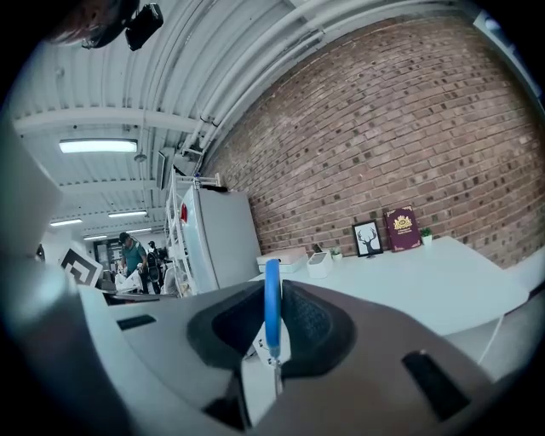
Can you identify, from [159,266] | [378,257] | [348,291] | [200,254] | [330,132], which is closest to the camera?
[348,291]

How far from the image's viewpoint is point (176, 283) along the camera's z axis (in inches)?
63.26

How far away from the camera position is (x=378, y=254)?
0.614m

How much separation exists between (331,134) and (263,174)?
70.6cm

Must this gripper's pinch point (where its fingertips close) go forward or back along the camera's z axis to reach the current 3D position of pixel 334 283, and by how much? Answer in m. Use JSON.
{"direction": "forward", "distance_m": 0.402}

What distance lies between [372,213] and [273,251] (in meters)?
0.895

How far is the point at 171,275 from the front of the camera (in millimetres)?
1492

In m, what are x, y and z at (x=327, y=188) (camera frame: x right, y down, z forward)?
(0.370, -0.201, 0.847)

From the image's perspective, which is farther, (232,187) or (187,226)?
(232,187)

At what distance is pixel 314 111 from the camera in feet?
2.713

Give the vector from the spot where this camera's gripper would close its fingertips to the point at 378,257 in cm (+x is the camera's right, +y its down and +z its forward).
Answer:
(57.7, 16.7, 46.8)

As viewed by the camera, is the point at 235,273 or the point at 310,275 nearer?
the point at 310,275

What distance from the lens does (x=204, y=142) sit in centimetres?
162.9

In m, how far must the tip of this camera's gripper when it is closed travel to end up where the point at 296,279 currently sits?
0.660

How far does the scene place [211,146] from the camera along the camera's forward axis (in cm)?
204.6

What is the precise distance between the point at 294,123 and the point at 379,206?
3.040 feet

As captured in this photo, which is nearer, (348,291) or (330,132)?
(348,291)

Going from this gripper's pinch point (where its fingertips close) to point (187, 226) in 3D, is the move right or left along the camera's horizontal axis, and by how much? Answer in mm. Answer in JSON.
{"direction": "left", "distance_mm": 761}

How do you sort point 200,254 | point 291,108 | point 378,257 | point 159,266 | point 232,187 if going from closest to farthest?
1. point 378,257
2. point 200,254
3. point 291,108
4. point 232,187
5. point 159,266

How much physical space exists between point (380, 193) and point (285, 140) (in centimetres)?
85.7

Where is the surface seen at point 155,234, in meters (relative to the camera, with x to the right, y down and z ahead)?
(-4.473, 0.646, 3.792)

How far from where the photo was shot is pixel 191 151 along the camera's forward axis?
5.753 feet

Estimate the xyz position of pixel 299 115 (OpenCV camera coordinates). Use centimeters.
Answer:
(21.2, -86.9, 91.5)

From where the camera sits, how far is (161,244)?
3.897m

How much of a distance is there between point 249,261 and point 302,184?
80.5 cm

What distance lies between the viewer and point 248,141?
4.454 feet

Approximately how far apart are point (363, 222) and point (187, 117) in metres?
2.537
